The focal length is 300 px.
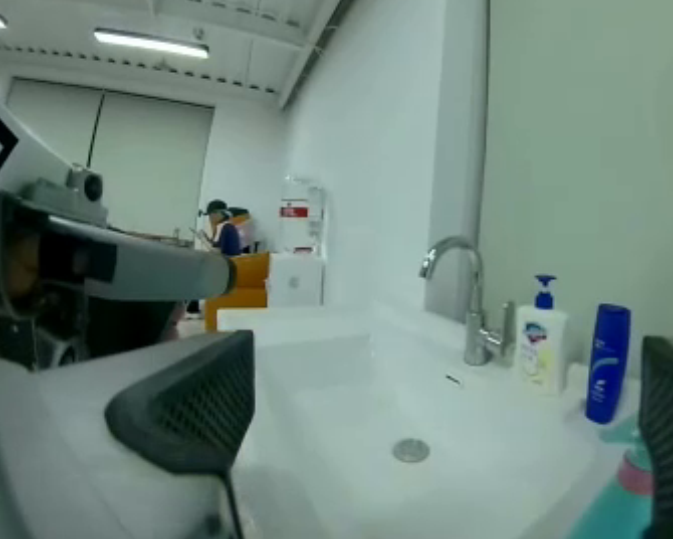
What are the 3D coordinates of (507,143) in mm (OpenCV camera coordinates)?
(452, -335, 678)

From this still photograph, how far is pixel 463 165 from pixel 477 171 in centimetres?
5.2

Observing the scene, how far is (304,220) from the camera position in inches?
67.62

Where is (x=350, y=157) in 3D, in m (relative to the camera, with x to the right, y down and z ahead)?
(0.050, -0.533, 1.423)

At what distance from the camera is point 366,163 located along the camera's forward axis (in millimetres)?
1226

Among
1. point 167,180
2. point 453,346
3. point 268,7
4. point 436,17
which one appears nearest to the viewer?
point 453,346

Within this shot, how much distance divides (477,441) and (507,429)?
0.223ft

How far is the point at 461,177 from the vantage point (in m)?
0.781

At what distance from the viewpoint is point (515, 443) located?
0.418 m

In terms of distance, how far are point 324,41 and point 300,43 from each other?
0.235m

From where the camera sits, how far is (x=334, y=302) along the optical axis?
5.214ft

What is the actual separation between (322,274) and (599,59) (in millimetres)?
1591

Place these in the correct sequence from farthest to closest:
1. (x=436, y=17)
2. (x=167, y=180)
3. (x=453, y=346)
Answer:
(x=167, y=180), (x=436, y=17), (x=453, y=346)

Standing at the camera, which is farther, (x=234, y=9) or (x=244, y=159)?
(x=244, y=159)

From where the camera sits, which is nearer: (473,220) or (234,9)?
(473,220)

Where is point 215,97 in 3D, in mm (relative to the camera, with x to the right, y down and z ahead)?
(-1772, -2187, 3818)

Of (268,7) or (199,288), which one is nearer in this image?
(199,288)

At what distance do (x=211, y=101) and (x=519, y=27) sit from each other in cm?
421.9

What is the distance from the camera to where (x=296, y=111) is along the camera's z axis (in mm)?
3244

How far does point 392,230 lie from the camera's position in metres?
0.993

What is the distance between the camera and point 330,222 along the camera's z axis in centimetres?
169.5

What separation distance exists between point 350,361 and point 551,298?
0.506 metres

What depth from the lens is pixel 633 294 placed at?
400mm
